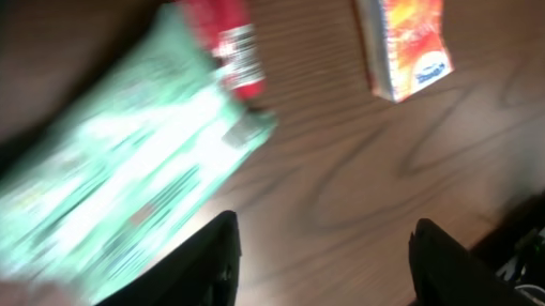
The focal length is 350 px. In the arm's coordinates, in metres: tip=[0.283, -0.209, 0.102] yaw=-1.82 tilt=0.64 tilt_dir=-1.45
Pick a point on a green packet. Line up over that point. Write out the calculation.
Green packet: pixel (87, 208)
Going straight down, the gripper lands at: (218, 150)
Error right in the picture: about -0.053 m
Error up in the picture: about -0.018 m
Picture right, in the arm's axes = (cos(yaw), sin(yaw)) = (cos(-1.82), sin(-1.82)) = (-0.247, -0.969)
Picture up, in the arm's axes = (-sin(yaw), cos(yaw)) = (0.969, -0.247)
Move = error right * picture right + error up * picture up = -0.053 * (-0.247, -0.969) + (-0.018) * (0.969, -0.247) = (-0.004, 0.056) m
Goal = tip + move = (0.283, -0.209) + (-0.004, 0.056) = (0.279, -0.153) m
Distance to move = sqrt((-0.004)^2 + 0.056^2) = 0.056 m
Already lined up (within 0.02 m)? 0.056 >= 0.02, so no
